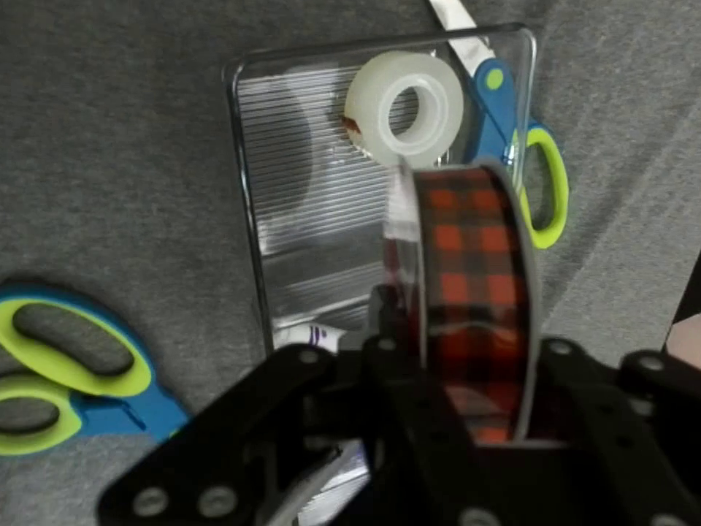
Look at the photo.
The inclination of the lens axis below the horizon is 54 degrees.
